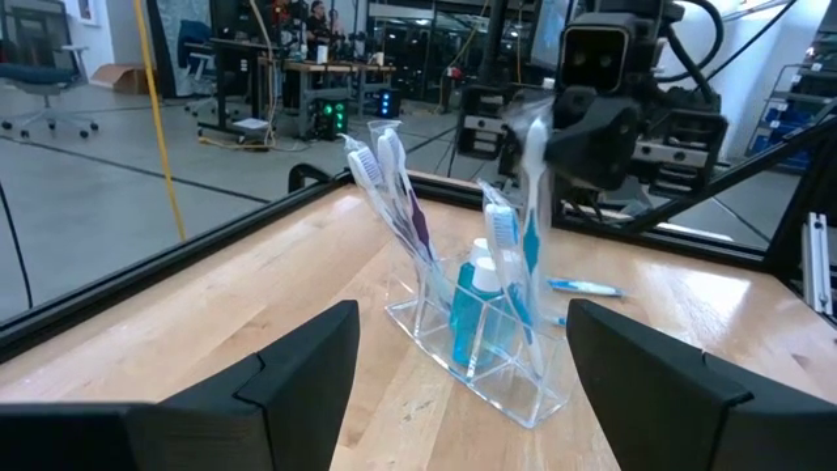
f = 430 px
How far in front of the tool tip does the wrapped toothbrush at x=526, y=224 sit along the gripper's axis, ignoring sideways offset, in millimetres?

149 mm

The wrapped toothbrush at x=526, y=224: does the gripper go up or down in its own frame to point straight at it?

down

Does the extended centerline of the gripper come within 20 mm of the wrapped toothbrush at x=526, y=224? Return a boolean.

false

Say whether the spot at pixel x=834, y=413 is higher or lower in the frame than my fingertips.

lower

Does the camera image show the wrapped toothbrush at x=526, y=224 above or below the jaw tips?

above

